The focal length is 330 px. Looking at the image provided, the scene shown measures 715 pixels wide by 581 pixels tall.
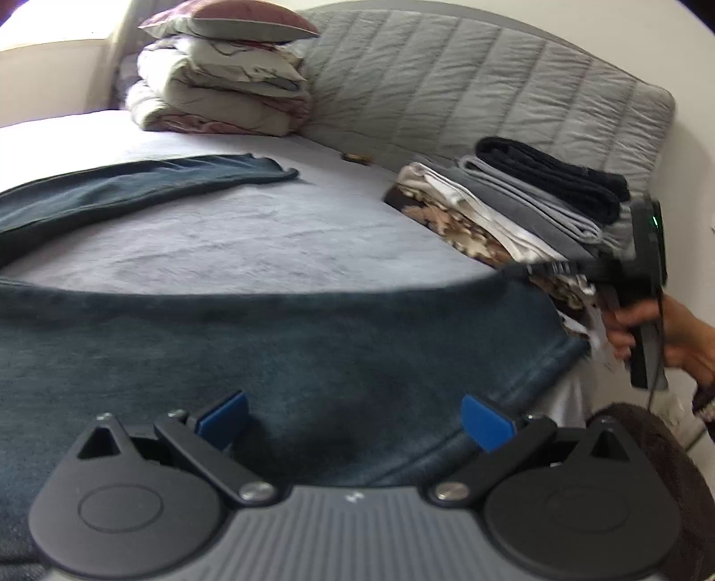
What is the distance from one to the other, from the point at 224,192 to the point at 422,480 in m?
0.404

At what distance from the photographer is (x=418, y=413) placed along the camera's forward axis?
0.183m

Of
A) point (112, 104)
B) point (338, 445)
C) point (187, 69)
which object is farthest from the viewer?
point (112, 104)

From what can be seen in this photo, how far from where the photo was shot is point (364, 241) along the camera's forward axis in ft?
1.282

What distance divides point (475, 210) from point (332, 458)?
436 mm

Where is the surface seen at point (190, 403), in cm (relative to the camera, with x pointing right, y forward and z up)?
(-7.7, 13.9, -4.1)

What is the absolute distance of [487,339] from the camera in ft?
0.871

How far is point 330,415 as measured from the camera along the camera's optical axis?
6.35 inches

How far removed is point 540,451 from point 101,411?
169 mm

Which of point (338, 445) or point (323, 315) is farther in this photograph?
point (323, 315)

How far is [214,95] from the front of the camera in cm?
71.5

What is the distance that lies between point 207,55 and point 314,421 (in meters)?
0.923

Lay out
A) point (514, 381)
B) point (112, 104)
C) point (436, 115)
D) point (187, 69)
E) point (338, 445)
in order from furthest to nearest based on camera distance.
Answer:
point (112, 104) → point (436, 115) → point (187, 69) → point (514, 381) → point (338, 445)

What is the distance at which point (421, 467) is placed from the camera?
5.91 inches

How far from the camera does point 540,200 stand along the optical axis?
0.414 m

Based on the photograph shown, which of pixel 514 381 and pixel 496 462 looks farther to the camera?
pixel 514 381

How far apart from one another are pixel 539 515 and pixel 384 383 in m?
0.146

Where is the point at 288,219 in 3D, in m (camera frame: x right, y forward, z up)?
(-0.078, 0.379, 0.113)

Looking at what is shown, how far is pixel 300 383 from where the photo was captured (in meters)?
0.173

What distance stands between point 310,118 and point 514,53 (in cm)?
71.1

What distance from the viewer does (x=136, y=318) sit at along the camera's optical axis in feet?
0.542

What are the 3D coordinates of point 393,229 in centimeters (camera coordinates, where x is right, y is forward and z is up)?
(5.4, 46.1, 12.2)

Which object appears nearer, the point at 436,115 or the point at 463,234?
the point at 463,234
